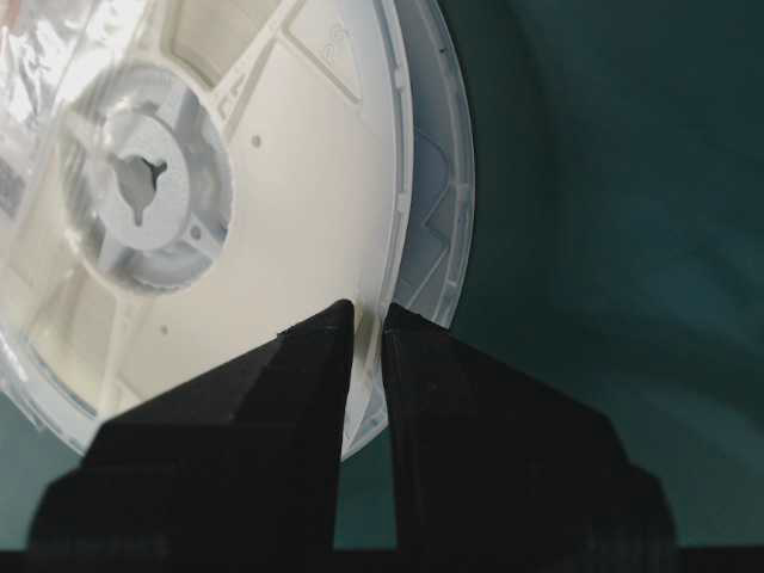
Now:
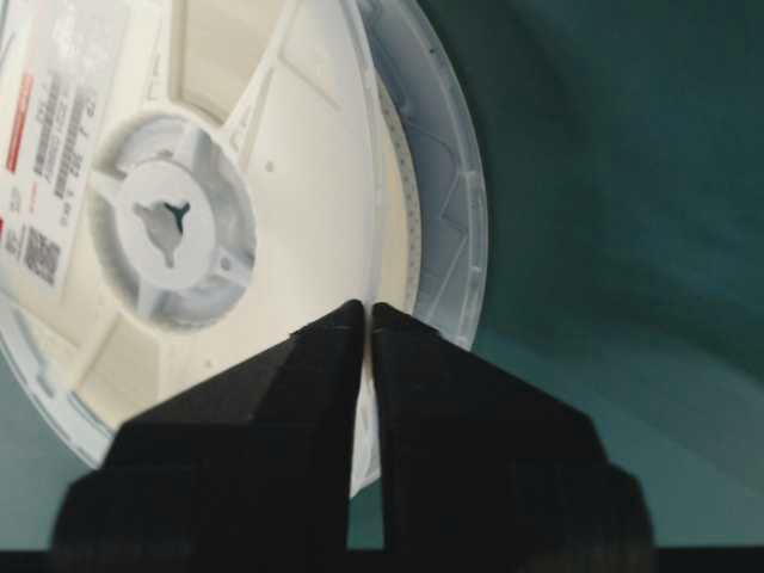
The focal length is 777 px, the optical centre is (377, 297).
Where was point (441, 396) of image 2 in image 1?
on the gripper
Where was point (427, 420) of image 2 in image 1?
on the gripper
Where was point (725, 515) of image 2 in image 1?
out of view
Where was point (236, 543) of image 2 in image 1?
on the gripper
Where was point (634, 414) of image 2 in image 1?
out of view
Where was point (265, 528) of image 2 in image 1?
on the gripper
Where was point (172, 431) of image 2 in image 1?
on the gripper
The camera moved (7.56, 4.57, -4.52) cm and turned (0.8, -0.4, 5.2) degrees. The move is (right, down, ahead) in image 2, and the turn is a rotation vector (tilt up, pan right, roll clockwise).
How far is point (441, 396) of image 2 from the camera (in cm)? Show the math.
Same point in image 1: it moves with the camera, so can't triangulate
Depth by eye ~ 9.6 cm
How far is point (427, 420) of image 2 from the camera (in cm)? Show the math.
Same point in image 1: it moves with the camera, so can't triangulate
Depth by eye ~ 8.8 cm
